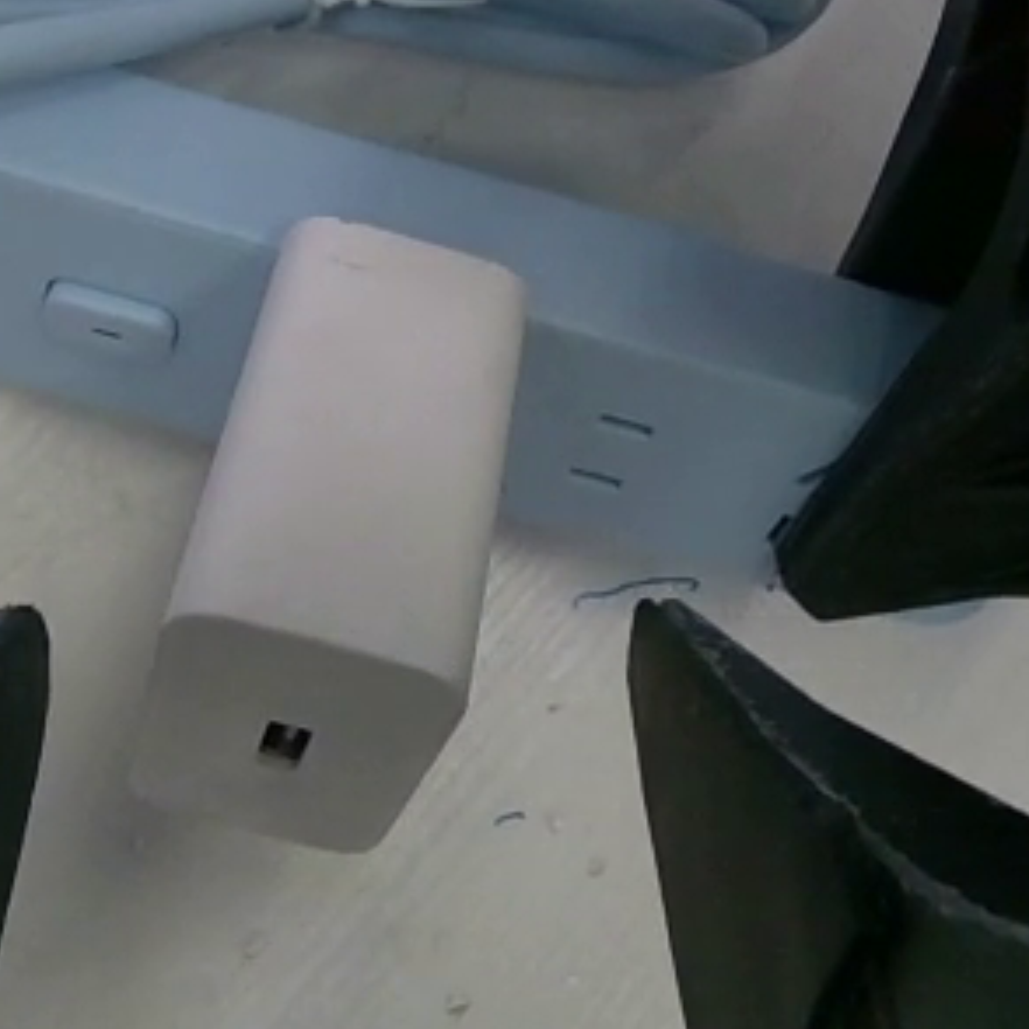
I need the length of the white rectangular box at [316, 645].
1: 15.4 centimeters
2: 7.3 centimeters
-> 2
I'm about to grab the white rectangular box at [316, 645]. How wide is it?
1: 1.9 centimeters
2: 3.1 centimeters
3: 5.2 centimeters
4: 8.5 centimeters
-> 2
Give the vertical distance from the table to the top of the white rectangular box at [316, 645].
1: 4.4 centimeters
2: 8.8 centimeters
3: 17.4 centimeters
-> 2
